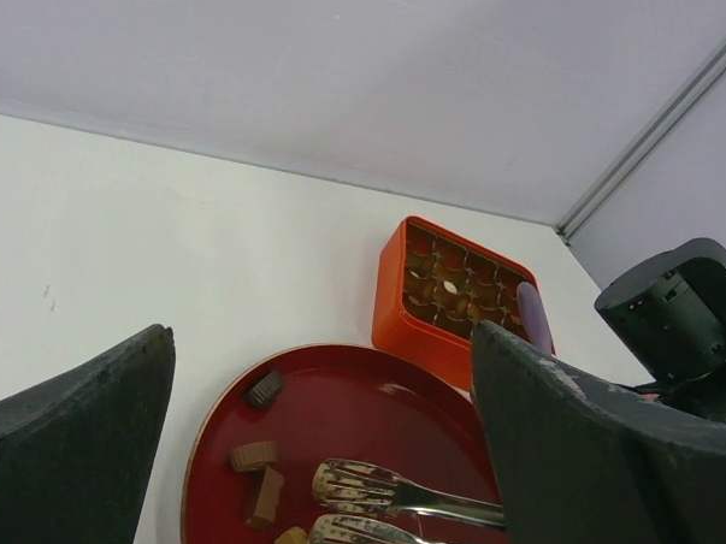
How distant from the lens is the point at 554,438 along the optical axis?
0.097m

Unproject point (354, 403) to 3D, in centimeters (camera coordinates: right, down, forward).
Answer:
(-0.9, 11.5, 45.6)

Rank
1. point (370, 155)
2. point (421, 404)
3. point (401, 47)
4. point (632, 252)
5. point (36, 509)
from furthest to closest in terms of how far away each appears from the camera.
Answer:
point (632, 252) > point (370, 155) > point (401, 47) > point (421, 404) > point (36, 509)

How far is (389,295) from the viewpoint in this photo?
530 mm

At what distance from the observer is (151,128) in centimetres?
60.6

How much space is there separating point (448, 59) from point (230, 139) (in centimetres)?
29.7

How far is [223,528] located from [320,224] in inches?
14.94

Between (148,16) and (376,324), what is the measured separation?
396 mm

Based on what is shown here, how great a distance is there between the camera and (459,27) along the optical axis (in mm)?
644

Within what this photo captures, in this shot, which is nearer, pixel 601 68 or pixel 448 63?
pixel 448 63

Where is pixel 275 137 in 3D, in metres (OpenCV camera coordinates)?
(-0.116, -0.175, 0.672)

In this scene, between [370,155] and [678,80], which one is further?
[678,80]

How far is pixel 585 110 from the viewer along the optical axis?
0.810m

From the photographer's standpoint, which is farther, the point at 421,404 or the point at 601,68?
the point at 601,68

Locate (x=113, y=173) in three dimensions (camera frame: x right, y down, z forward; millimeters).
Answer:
(-263, -104, 530)

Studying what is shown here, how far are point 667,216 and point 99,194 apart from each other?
831 mm

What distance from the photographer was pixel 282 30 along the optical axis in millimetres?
577

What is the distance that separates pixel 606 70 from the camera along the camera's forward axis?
766 mm

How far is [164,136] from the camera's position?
61.7 cm

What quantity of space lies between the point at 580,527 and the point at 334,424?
35.8 centimetres

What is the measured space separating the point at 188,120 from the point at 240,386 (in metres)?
0.372

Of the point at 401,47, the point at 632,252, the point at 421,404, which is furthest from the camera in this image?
the point at 632,252

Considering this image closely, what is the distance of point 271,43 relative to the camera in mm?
583
